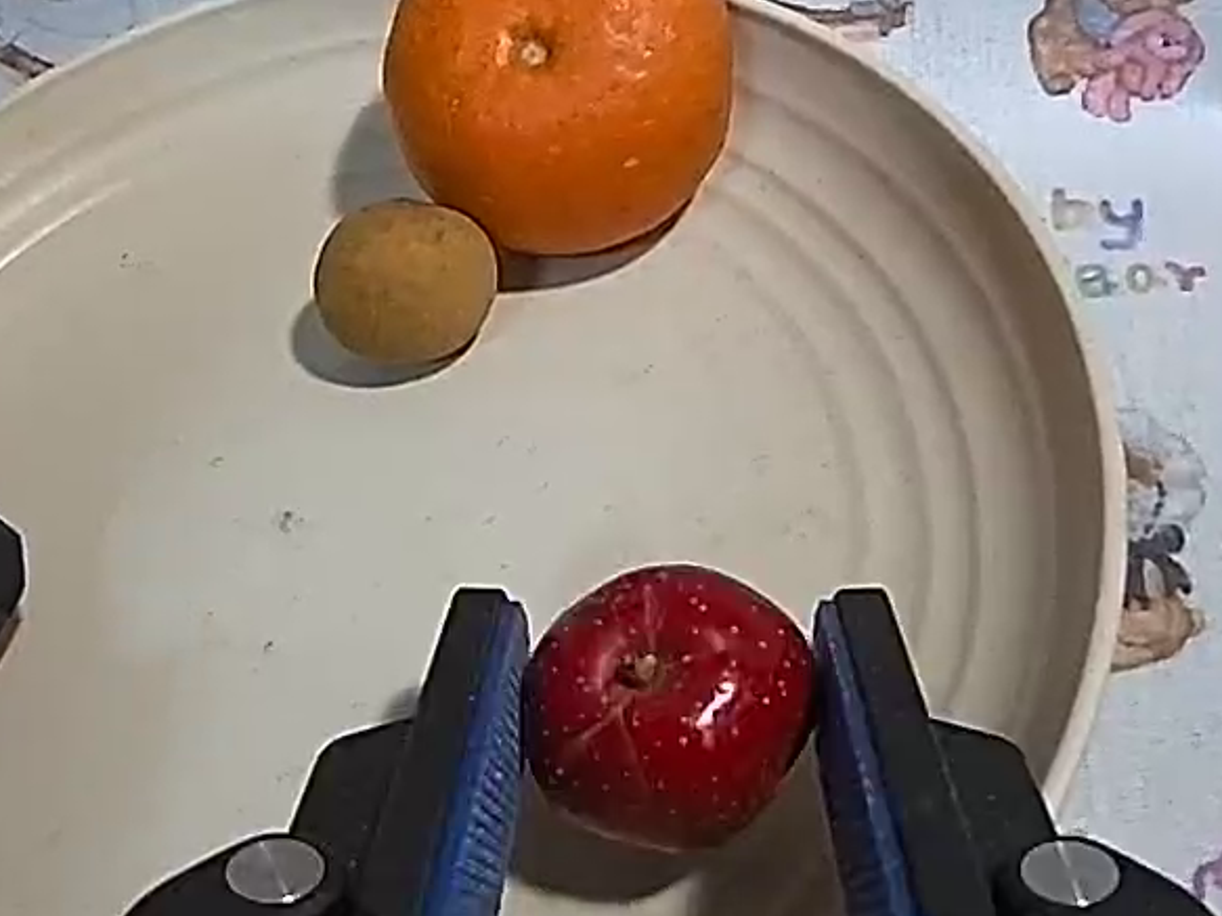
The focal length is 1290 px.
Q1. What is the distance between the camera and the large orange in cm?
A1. about 16.5 cm

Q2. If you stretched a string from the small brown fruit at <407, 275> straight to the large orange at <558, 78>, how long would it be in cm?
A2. about 3.2 cm

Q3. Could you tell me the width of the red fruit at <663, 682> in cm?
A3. about 2.5 cm

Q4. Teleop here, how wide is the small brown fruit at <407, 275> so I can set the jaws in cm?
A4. about 2.4 cm

